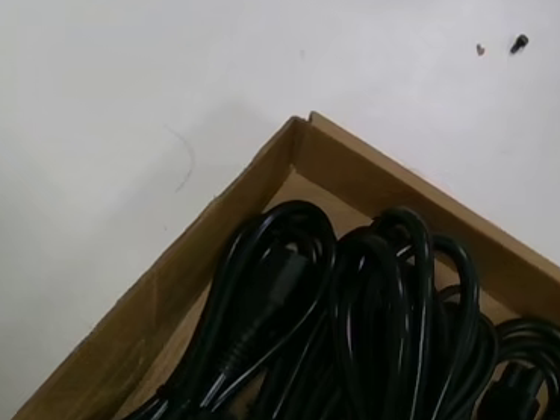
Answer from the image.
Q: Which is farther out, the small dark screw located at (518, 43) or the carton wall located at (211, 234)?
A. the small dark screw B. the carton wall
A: A.
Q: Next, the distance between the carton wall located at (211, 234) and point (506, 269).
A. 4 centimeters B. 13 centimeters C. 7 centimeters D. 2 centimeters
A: B.
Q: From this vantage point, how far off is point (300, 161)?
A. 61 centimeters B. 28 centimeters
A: B.
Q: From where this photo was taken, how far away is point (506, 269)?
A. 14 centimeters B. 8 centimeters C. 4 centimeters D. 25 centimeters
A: D.
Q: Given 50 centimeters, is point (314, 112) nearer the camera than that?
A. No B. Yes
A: B.
